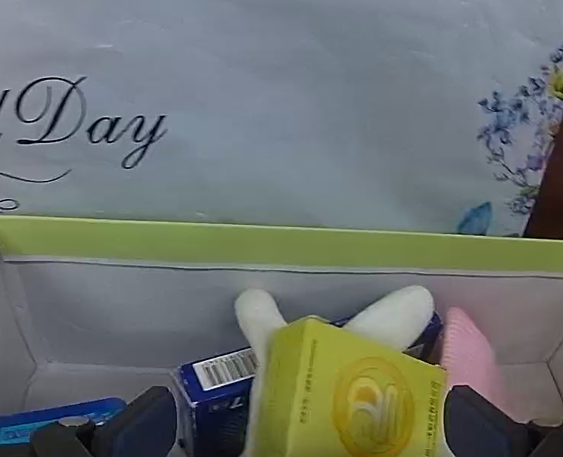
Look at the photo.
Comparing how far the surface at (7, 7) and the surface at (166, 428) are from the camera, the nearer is the surface at (166, 428).
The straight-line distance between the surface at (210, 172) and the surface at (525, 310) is 15 cm.
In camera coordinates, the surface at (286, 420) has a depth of 16 cm.
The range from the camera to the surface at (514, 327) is 25 cm.
